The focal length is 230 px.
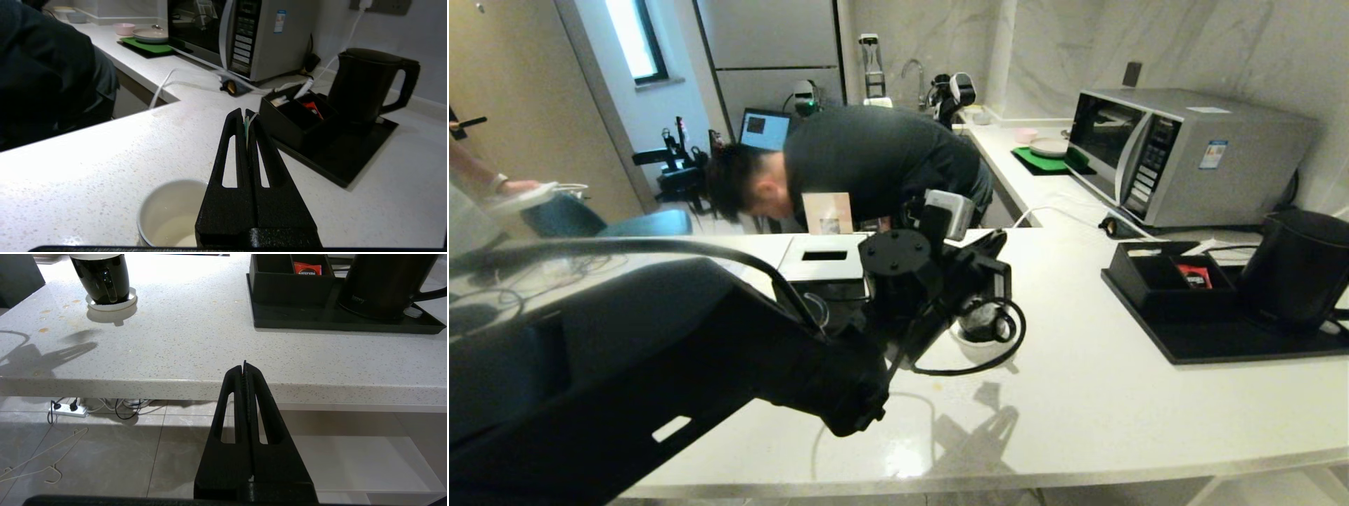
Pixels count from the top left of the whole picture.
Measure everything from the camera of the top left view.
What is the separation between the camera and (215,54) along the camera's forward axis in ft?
2.543

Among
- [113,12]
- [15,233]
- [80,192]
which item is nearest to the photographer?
[15,233]

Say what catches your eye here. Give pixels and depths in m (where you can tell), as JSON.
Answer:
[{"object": "cup", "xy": [171, 209], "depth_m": 0.253}, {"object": "thin green-and-white slip", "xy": [247, 126]}]

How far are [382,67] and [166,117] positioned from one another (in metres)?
0.485

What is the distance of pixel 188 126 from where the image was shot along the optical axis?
520 millimetres

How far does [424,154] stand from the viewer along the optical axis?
531 mm

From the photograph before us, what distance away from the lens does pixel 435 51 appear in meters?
0.688

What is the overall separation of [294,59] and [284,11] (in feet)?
0.682

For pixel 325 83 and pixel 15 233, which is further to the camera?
pixel 325 83

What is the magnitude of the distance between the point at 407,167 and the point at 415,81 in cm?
19.7

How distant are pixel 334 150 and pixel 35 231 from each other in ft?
1.714

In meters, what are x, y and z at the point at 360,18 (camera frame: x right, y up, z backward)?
(0.451, 0.365, -0.743)

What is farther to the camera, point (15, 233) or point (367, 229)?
point (367, 229)

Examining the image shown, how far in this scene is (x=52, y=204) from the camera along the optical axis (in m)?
0.318

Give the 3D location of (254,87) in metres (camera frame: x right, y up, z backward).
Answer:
(0.096, 0.129, -0.712)

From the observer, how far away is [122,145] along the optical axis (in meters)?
0.441

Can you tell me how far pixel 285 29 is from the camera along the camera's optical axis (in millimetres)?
715

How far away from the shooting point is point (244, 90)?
0.695 m
